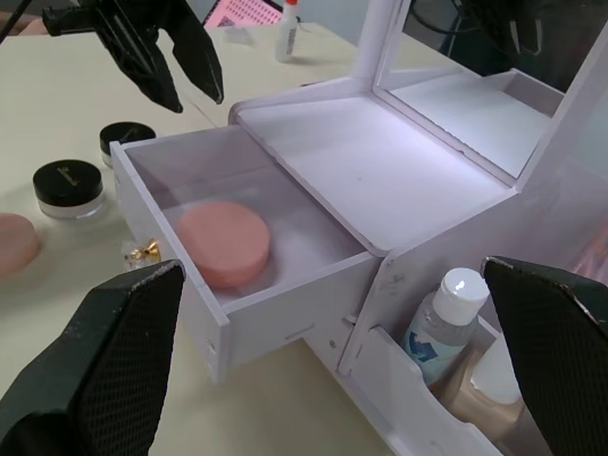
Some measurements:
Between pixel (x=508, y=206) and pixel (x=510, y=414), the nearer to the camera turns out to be pixel (x=510, y=414).
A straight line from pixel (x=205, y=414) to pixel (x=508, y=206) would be 0.229 m long.
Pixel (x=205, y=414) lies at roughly 0.276 m from the camera.
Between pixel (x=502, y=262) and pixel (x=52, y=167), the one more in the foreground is pixel (x=502, y=262).
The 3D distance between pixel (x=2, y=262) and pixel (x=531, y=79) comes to 0.539 m.
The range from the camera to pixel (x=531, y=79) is 0.494 m.
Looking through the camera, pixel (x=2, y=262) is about 0.325 m away.
